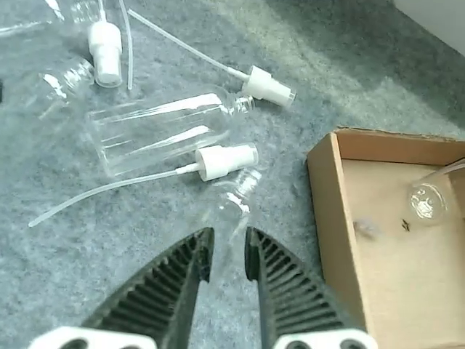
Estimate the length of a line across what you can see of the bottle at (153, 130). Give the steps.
True size ≈ 11.5 cm
Edge pixels: (96, 148), (253, 101)
Size in pixels = √((253 − 96)² + (148 − 101)²) = 164 px
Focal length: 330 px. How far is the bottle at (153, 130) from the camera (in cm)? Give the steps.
Depth = focal length × true size ÷ size in pixels = 330 × 11.5 ÷ 164 = 23.1 cm
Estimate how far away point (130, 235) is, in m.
0.207
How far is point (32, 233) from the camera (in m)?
0.192
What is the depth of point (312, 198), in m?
0.251
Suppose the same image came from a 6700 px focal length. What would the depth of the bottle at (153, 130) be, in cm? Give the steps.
Depth = focal length × true size ÷ size in pixels = 6700 × 11.5 ÷ 164 = 469.8 cm
